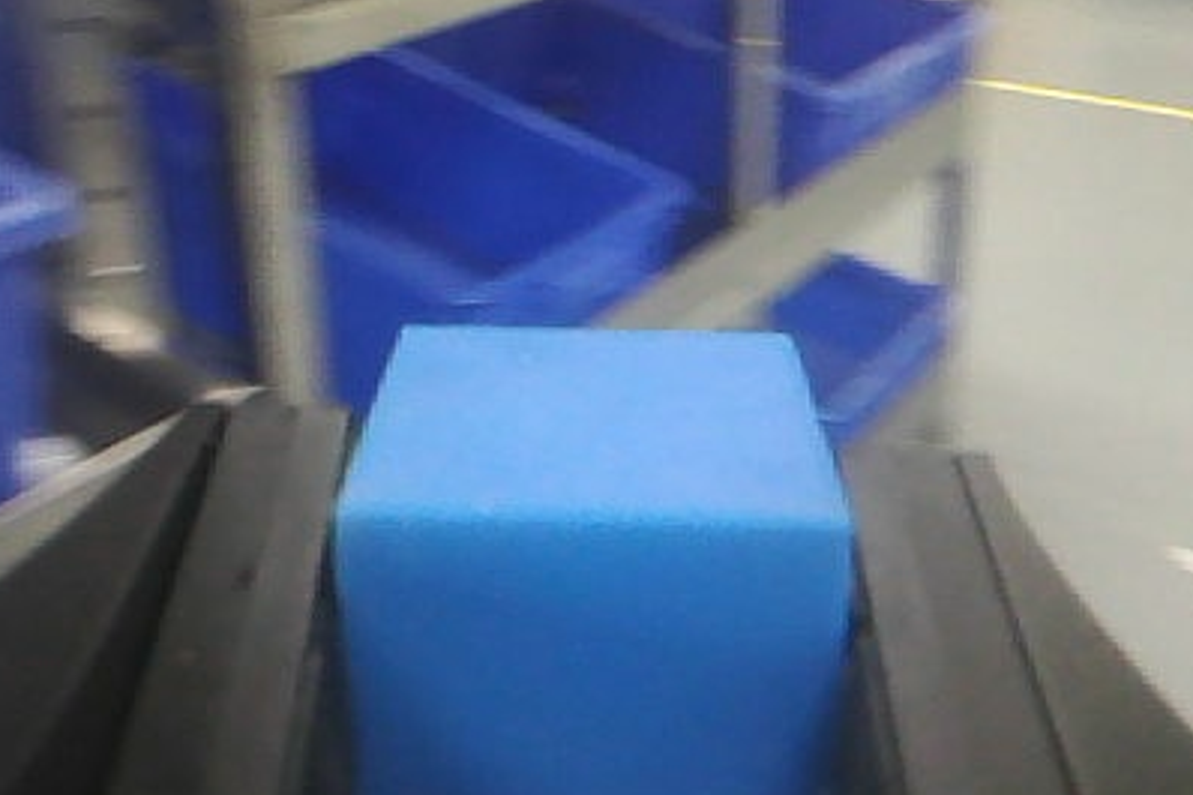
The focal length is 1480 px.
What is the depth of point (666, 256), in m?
1.351
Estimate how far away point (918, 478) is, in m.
0.104
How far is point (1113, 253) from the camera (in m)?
3.002
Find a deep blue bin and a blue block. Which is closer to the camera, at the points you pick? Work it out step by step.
Deep blue bin: pixel (867, 328), depth ≈ 197.1 cm
Blue block: pixel (595, 523), depth ≈ 9.5 cm
Depths: 9.5 < 197.1
Closer to the camera: blue block
